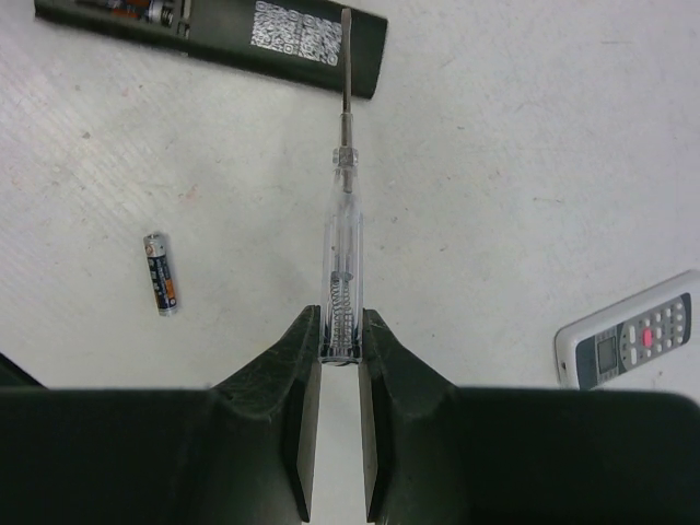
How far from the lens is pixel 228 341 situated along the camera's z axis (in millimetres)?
247

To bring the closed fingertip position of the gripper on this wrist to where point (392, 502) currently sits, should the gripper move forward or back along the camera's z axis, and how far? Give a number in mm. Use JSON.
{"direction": "back", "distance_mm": 82}

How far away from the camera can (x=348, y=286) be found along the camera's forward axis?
0.429 feet

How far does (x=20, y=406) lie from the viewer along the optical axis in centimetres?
3.3

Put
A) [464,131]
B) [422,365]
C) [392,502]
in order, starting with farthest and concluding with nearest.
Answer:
[464,131] → [422,365] → [392,502]

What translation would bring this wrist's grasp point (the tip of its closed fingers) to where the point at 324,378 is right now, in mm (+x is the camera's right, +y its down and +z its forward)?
(-12, 55, 122)

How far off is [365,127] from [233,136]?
0.070 meters

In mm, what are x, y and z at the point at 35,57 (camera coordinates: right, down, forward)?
(-137, -89, 186)

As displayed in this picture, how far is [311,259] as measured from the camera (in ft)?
0.807

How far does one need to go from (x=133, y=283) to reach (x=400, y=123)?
0.167 m

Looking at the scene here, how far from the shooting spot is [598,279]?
1.002 ft

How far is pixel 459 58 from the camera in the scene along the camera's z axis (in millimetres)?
234

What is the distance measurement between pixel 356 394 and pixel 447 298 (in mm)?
86

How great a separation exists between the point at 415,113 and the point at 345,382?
16.8 cm

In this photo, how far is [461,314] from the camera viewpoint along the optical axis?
28.4 cm

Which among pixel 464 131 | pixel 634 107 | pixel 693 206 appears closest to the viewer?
pixel 464 131

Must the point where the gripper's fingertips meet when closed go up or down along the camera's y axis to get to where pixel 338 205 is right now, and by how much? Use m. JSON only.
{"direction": "up", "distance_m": 0.038}

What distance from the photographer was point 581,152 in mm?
272

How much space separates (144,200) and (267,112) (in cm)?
7.6

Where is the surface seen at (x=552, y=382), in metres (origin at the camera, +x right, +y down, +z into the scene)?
(0.155, 0.092, 0.323)

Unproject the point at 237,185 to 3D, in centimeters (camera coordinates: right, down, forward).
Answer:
(-5.7, -3.9, 22.4)

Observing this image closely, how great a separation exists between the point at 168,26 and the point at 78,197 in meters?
0.091

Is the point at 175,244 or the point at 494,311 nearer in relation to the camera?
the point at 175,244

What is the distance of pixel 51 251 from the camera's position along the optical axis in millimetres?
210

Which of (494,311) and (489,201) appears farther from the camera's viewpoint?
(494,311)

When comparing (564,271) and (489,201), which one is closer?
(489,201)

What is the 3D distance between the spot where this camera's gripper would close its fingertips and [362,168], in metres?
0.113
